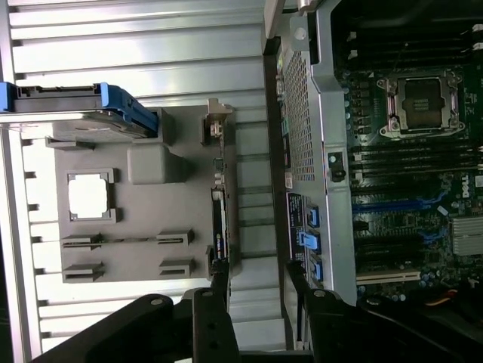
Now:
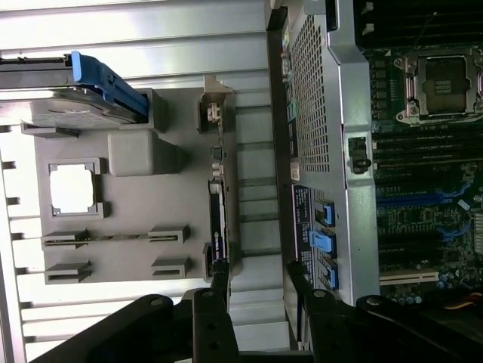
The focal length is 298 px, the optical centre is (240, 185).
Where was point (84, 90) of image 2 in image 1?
[109, 112]
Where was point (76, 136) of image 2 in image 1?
[92, 149]
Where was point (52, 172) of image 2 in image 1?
[70, 181]
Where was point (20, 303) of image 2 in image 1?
[38, 301]
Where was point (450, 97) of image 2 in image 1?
[427, 113]
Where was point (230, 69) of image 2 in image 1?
[230, 89]
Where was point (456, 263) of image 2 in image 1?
[437, 264]
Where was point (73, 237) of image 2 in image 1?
[89, 240]
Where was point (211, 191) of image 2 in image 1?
[214, 198]
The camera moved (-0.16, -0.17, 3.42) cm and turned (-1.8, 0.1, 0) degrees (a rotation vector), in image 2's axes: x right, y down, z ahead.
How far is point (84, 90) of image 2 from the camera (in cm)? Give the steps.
In image 1: (109, 112)
Lens distortion: small
With the camera's turn undone = (109, 112) rotated by (1.8, -0.1, 0) degrees = (107, 102)
Shift in x = 107 - 84 = 23 px
Pixels from centre = 107 - 240 = -133 px
Depth = (focal length * move right - pixels from centre * move ahead) / shift = (298 * (-0.16) - (-133) * 3.42) / 23 = (-47.68 - (-454.86)) / 23 = 407.18 / 23 = 17.7 cm
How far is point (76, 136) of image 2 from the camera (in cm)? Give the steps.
In image 1: (92, 149)
Lens distortion: small
With the camera's turn undone = (92, 149) rotated by (1.8, -0.1, 0) degrees = (91, 139)
Shift in x = 91 - 76 = 15 px
Pixels from centre = 91 - 240 = -149 px
Depth = (focal length * move right - pixels from centre * move ahead) / shift = (298 * (-0.16) - (-149) * 3.42) / 15 = (-47.68 - (-509.58)) / 15 = 461.9 / 15 = 30.8 cm
